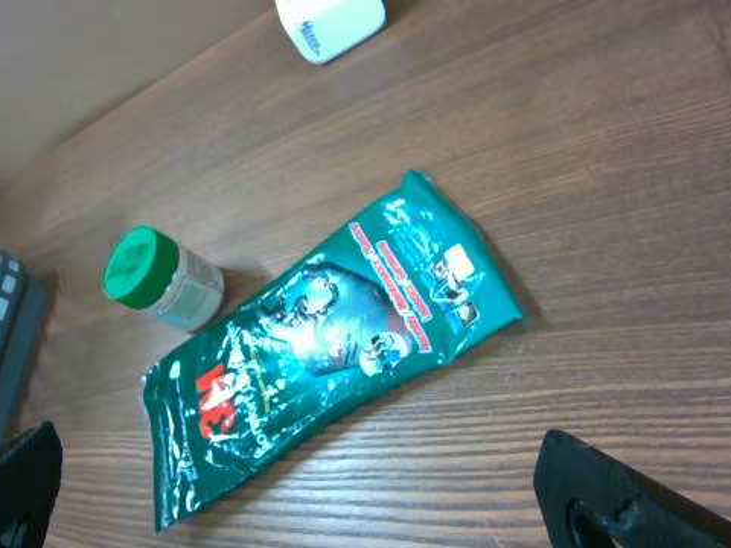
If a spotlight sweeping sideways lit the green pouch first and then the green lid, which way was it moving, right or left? Left.
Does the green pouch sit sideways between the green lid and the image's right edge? Yes.
